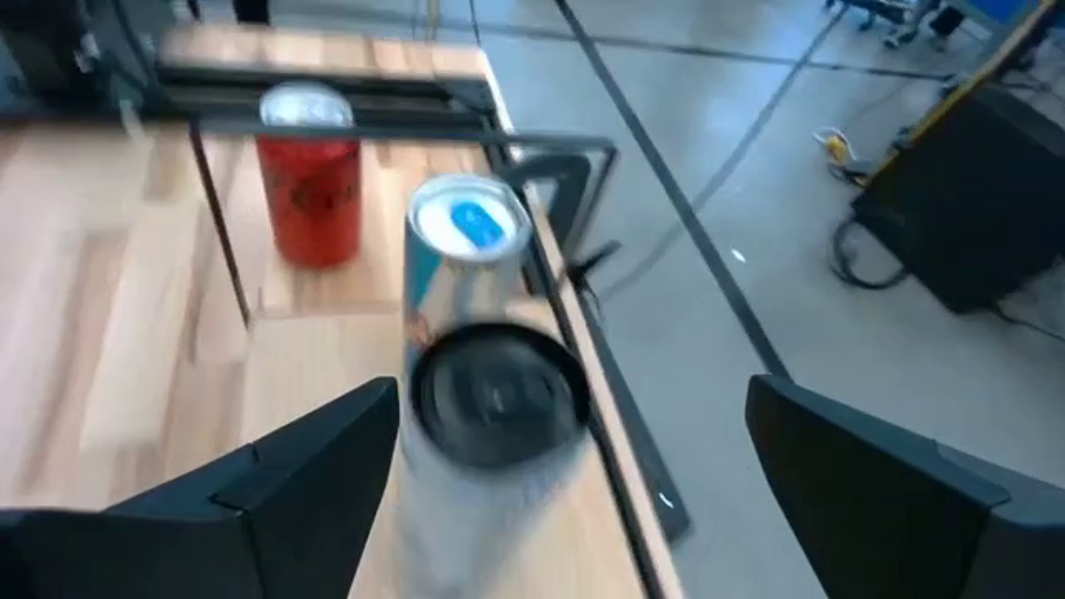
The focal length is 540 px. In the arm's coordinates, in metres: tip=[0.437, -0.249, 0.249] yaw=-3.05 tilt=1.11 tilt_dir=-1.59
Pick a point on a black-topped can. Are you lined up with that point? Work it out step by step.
Black-topped can: at (493, 431)
Spot straight below the gripper: (526, 493)
Gap right in the picture ≈ -0.011 m
Gap up in the picture ≈ 0.015 m
Picture right, in the arm's axes = (cos(yaw), sin(yaw)) = (cos(-3.05), sin(-3.05)) = (-0.996, -0.091)
Picture up, in the arm's axes = (-sin(yaw), cos(yaw)) = (0.091, -0.996)
Move = gap right · picture right + gap up · picture up = -0.011 · (-0.996, -0.091) + 0.015 · (0.091, -0.996) = (0.012, -0.014) m
Target = tip + move = (0.437, -0.249) + (0.012, -0.014) = (0.449, -0.263) m
Length of the move = √(0.012² + (-0.014)²) = 0.018 m
Lined up (within 0.02 m)? 0.018 < 0.02, so yes
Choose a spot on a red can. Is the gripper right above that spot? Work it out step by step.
Red can: at (312, 172)
Spot straight below the gripper: (526, 493)
Gap right in the picture ≈ -0.122 m
Gap up in the picture ≈ 0.228 m
Picture right, in the arm's axes = (cos(yaw), sin(yaw)) = (cos(-3.05), sin(-3.05)) = (-0.996, -0.091)
Picture up, in the arm's axes = (-sin(yaw), cos(yaw)) = (0.091, -0.996)
Move = gap right · picture right + gap up · picture up = -0.122 · (-0.996, -0.091) + 0.228 · (0.091, -0.996) = (0.142, -0.216) m
Target = tip + move = (0.437, -0.249) + (0.142, -0.216) = (0.579, -0.465) m
Length of the move = √(0.142² + (-0.216)²) = 0.258 m
Lined up (within 0.02 m)? 0.258 ≥ 0.02, so no
